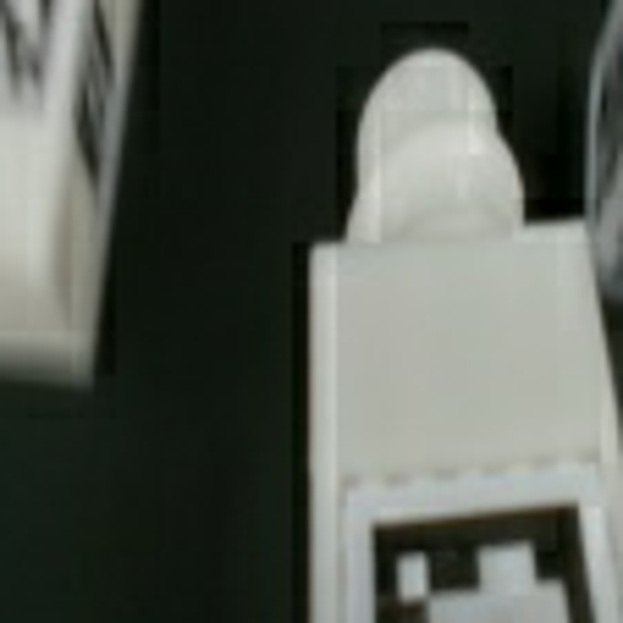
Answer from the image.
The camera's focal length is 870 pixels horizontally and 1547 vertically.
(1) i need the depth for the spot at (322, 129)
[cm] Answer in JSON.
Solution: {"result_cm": 18.8}
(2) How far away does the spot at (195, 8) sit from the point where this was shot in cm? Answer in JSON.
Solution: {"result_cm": 19.3}
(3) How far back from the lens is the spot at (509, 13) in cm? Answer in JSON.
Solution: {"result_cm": 19.3}
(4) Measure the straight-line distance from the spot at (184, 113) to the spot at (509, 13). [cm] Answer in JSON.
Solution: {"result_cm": 7.2}
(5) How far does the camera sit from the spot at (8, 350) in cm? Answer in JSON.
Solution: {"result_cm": 17.7}
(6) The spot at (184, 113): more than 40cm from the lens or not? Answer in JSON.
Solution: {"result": false}
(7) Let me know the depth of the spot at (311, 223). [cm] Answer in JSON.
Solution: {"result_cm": 18.3}
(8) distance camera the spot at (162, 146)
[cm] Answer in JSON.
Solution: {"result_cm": 18.7}
